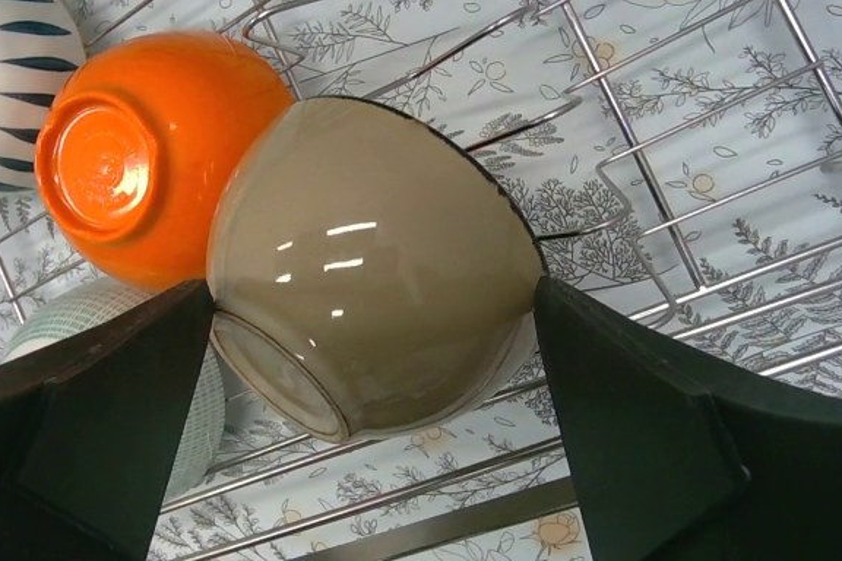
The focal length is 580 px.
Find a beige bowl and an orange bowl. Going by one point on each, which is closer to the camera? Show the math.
Beige bowl: pixel (374, 268), depth: about 13.4 cm
Orange bowl: pixel (145, 136), depth: about 19.8 cm
Compare the depths: 13.4 < 19.8
Answer: beige bowl
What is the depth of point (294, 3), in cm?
26.5
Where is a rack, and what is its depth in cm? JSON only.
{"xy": [664, 306], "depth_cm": 23.2}
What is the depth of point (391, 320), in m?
0.135
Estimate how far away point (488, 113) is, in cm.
24.6
